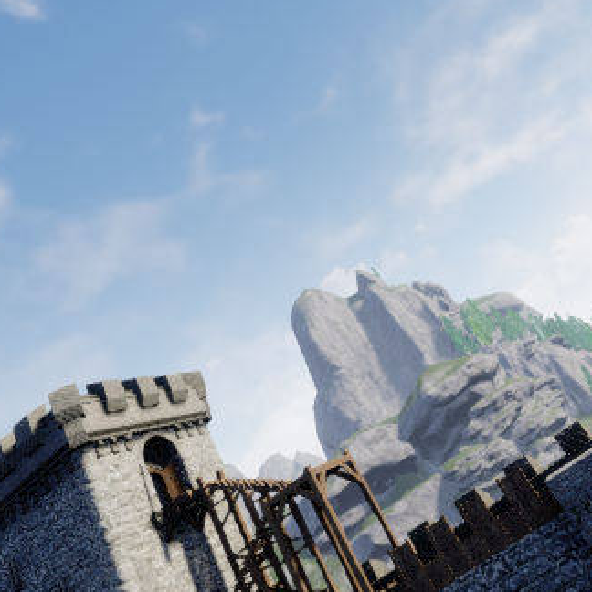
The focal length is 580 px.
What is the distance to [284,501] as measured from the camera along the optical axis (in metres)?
29.9

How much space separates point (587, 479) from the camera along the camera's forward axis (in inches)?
919

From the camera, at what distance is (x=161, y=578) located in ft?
109

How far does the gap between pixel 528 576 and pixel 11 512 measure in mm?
26965

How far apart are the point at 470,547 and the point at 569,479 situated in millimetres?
5213

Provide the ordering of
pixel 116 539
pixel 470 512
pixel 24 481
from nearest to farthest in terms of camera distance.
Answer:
pixel 470 512, pixel 116 539, pixel 24 481

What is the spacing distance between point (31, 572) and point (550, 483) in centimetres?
2687

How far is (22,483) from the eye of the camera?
35.3 m

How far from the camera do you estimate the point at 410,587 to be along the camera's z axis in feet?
90.4

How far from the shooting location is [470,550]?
26.2 metres

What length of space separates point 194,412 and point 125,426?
578 cm

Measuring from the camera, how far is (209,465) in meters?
40.1

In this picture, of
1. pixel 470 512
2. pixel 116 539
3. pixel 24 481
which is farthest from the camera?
pixel 24 481

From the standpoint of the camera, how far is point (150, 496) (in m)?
35.2

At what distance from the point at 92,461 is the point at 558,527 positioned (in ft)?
75.2

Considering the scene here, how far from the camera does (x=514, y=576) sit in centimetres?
2526

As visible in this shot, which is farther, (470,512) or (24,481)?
(24,481)

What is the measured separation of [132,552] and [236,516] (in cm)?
568

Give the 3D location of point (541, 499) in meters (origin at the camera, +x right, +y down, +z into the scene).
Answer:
(9.96, 7.76, 24.65)

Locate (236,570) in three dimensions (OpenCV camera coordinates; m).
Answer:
(-2.76, 13.38, 33.54)

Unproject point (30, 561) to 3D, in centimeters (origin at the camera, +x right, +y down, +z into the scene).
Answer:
(-1364, 1318, 3523)

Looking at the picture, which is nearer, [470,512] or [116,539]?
[470,512]
